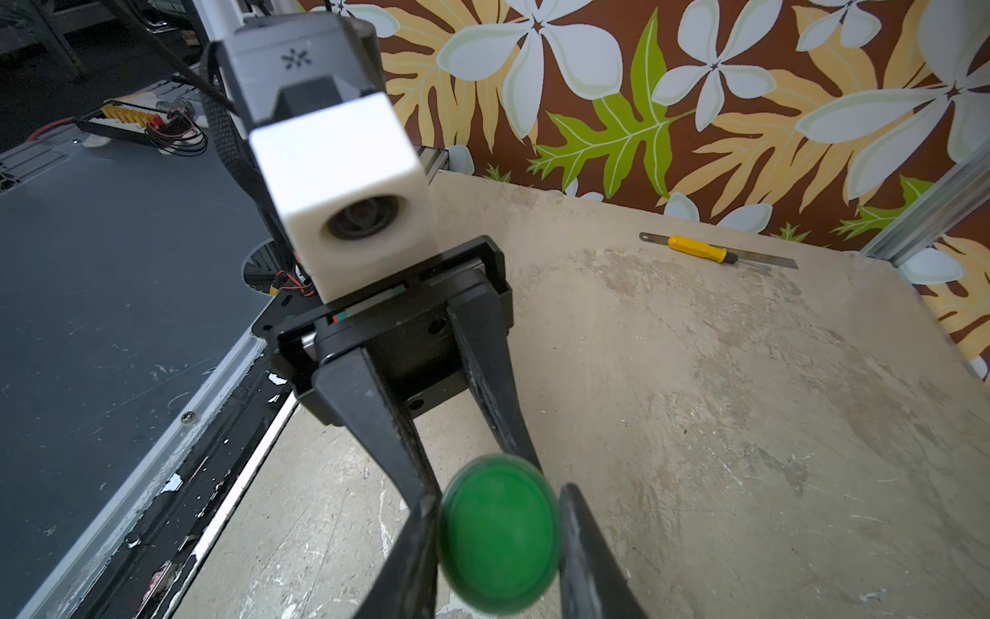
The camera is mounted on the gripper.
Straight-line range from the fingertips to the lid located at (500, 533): 0.3 in.
